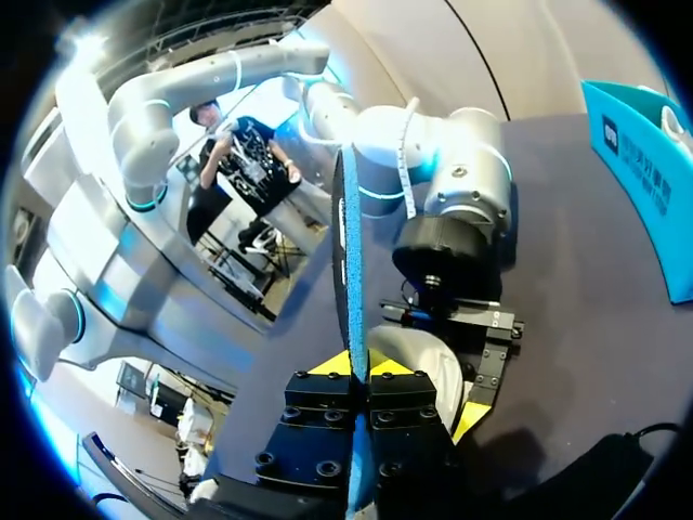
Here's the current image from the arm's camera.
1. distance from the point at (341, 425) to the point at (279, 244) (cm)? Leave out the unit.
229.3
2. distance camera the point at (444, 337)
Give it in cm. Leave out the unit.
19.6
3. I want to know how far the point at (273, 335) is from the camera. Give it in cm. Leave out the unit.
40.5
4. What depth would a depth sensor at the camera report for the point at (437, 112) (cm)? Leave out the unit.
125.9
